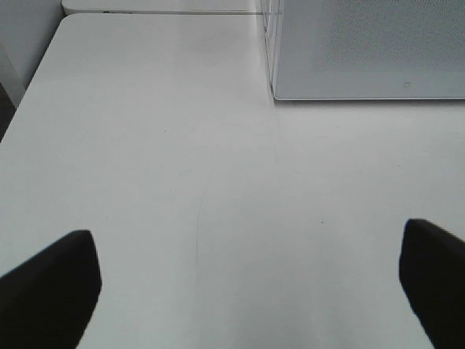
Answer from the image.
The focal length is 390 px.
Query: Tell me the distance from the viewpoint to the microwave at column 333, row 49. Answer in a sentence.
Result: The microwave at column 333, row 49 sits 496 mm from the camera.
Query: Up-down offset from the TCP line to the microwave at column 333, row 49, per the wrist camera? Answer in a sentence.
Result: Seen from the wrist camera, the microwave at column 333, row 49 sits off the gripper axis vertically, at 42 mm up.
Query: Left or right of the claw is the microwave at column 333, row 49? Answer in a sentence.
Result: Relative to my fingers, the microwave at column 333, row 49 is on my right.
